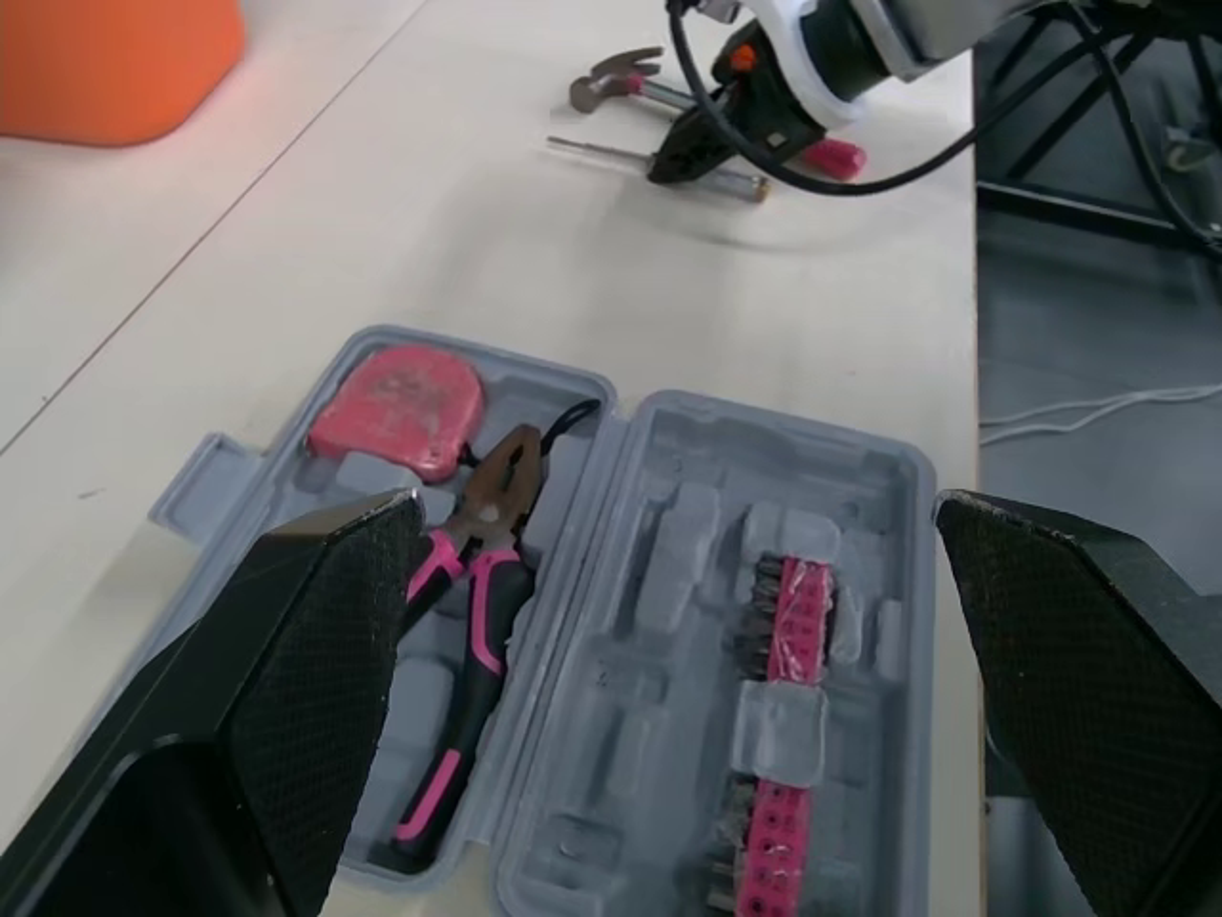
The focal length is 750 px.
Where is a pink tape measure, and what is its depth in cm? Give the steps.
Location: (394, 402)
Opposite edges: (337, 390), (476, 426)
Size in pixels = √((476 - 337)² + (426 - 390)²) = 144 px
Real size ≈ 6.0 cm
Distance = focal length × real size / size in pixels = 750 × 6.0 / 144 = 31.2 cm
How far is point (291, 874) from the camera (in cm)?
6.4
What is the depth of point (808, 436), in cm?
30.3
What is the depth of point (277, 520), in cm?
27.9
